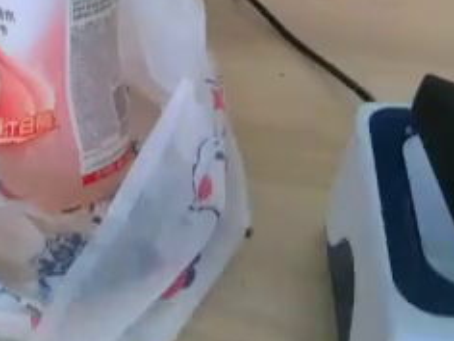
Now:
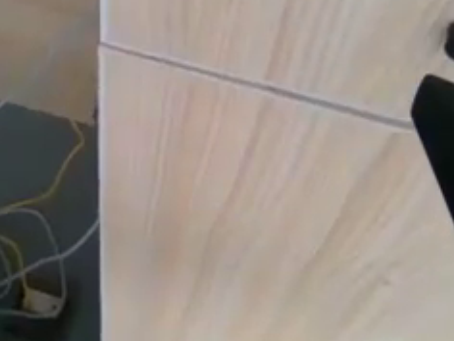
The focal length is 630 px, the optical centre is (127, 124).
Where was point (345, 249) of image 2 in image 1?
out of view
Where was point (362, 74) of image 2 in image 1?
out of view
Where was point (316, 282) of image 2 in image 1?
out of view
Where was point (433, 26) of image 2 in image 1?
out of view
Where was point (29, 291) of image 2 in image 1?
out of view
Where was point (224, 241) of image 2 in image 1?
out of view
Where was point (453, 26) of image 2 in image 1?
out of view
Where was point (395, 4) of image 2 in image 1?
out of view
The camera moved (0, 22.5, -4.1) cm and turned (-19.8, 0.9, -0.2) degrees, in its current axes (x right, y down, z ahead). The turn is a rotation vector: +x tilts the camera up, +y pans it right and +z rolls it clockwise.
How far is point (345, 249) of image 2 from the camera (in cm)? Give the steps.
Same point in image 1: out of view, so can't triangulate
Depth by eye ≈ 47.8 cm
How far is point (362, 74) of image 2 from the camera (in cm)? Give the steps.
Same point in image 1: out of view, so can't triangulate
Depth by eye ≈ 31.9 cm
